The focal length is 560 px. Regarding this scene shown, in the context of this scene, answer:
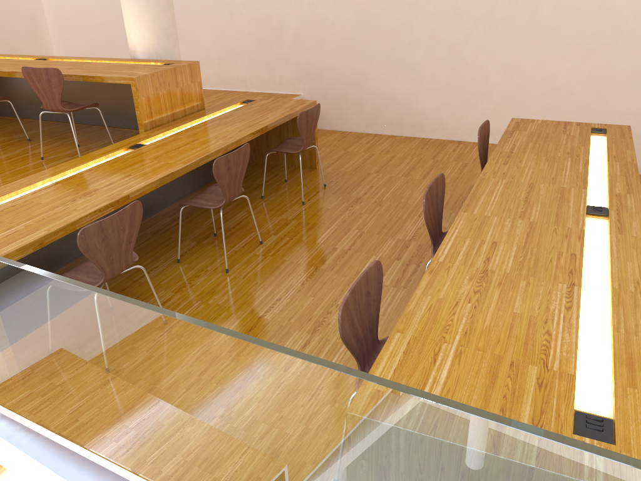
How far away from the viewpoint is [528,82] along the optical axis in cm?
516

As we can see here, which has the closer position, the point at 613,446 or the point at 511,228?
the point at 613,446

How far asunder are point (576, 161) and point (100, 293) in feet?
8.52

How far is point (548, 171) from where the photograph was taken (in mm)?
2954

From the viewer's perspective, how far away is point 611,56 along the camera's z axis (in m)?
4.80

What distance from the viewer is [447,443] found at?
3.98ft

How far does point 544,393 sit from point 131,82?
3.43 metres

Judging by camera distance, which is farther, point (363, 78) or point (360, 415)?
point (363, 78)

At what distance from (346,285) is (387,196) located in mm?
1385

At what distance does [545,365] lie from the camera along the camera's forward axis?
154cm

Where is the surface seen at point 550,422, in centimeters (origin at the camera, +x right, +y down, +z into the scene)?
(56, 44, 134)

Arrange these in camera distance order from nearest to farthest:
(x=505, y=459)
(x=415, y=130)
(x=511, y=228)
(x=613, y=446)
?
1. (x=505, y=459)
2. (x=613, y=446)
3. (x=511, y=228)
4. (x=415, y=130)

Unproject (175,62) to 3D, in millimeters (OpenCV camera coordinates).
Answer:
(-1159, -1424, 4440)

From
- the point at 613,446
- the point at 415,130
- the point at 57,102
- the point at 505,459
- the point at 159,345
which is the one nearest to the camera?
the point at 505,459

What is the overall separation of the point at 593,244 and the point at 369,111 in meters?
3.99

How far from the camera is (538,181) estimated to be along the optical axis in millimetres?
2815

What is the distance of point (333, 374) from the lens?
130cm

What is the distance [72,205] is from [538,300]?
2183 mm

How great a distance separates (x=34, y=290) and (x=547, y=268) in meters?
1.78

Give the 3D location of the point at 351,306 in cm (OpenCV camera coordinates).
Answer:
(10, 21, 175)

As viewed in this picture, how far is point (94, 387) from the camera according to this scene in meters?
1.89

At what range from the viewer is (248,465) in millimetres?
1624

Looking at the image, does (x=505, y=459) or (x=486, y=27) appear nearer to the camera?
(x=505, y=459)
